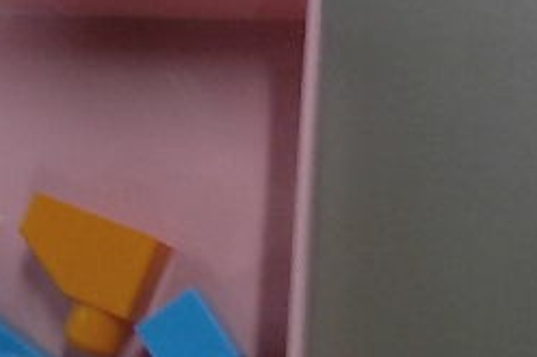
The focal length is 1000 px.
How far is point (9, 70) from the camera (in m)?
0.512
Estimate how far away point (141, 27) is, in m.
0.510
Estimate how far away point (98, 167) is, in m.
0.493
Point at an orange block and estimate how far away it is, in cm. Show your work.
Pixel: (105, 267)
Endpoints: (37, 259), (144, 305)
Size in the image = √((144 - 37)² + (305 - 259)²) = 116 px
Real size ≈ 5.3 cm
Depth = focal length · real size / size in the image = 1000 · 5.3 / 116 = 45.7 cm
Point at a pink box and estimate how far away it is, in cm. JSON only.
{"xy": [111, 61], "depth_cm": 50.6}
